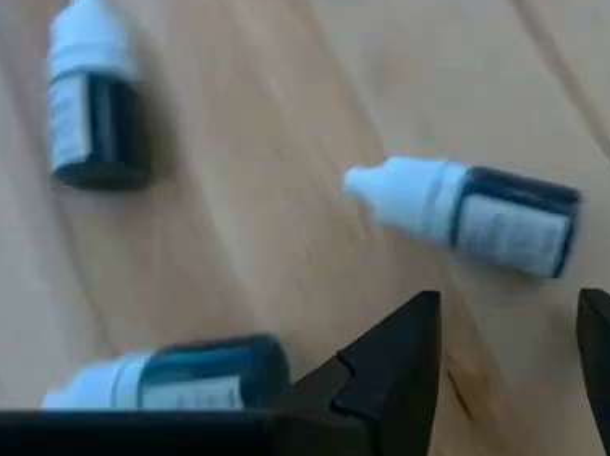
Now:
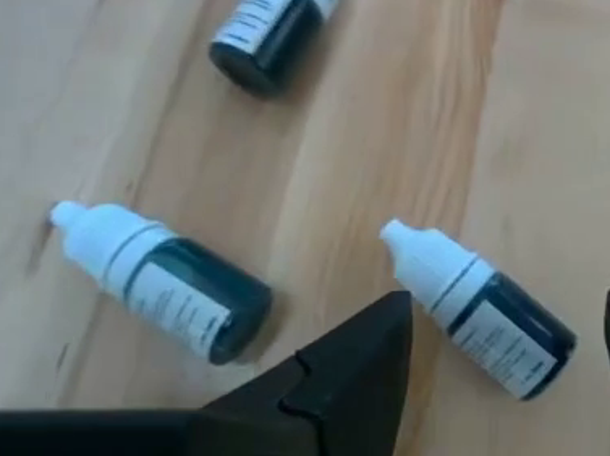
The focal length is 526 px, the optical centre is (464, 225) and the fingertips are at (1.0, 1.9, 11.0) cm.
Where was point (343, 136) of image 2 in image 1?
[233, 162]
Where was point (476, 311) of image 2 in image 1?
[467, 209]
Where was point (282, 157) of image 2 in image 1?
[197, 221]
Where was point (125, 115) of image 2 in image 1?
[45, 287]
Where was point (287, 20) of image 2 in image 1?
[100, 103]
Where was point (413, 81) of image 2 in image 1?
[254, 69]
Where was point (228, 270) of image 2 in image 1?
[221, 347]
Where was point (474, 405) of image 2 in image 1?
[506, 300]
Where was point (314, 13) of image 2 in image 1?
[120, 79]
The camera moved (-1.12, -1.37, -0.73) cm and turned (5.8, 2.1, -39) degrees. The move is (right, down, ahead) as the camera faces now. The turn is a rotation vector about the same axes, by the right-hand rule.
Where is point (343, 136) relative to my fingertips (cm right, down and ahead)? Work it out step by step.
In image 1: (233, 162)
Lens distortion: small
Without the rotation = (233, 162) rotated by (-5.8, -2.1, 39) degrees = (290, 75)
Parallax in y = 75 - 136 = -61 px
Pixels from centre = 75 - 225 = -150 px
Depth = (focal length · move down - pixels from centre · move ahead) / parallax = (526 · (-1.37) - (-150) · (-0.73)) / (-61) = (-720.62 - 109.5) / (-61) = -830.12 / (-61) = 13.6 cm
Right of the camera = (x - centre x) · depth / focal length = (343 - 464) · 13.6 / 526 = -3.1 cm
Down from the camera = (y - centre y) · depth / focal length = (136 - 225) · 13.6 / 526 = -2.3 cm
From the fingertips = (right, down, depth) - fingertips = (-3.1, -2.3, 13.6) - (1.0, 1.9, 11.0) = (-4.1, -4.2, 2.6) cm
Between the fingers? no
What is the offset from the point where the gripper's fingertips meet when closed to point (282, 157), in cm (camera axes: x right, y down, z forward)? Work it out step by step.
In image 1: (197, 221)
Lens distortion: small
Without the rotation = (197, 221) rotated by (-5.8, -2.1, 39) degrees = (223, 96)
Parallax in y = 96 - 157 = -61 px
Pixels from centre = 96 - 225 = -129 px
Depth = (focal length · move down - pixels from centre · move ahead) / parallax = (526 · (-1.37) - (-129) · (-0.73)) / (-61) = (-720.62 - 94.17) / (-61) = -814.79 / (-61) = 13.4 cm
Right of the camera = (x - centre x) · depth / focal length = (282 - 464) · 13.4 / 526 = -4.6 cm
Down from the camera = (y - centre y) · depth / focal length = (157 - 225) · 13.4 / 526 = -1.7 cm
From the fingertips = (right, down, depth) - fingertips = (-4.6, -1.7, 13.4) - (1.0, 1.9, 11.0) = (-5.6, -3.6, 2.4) cm
Between the fingers? no
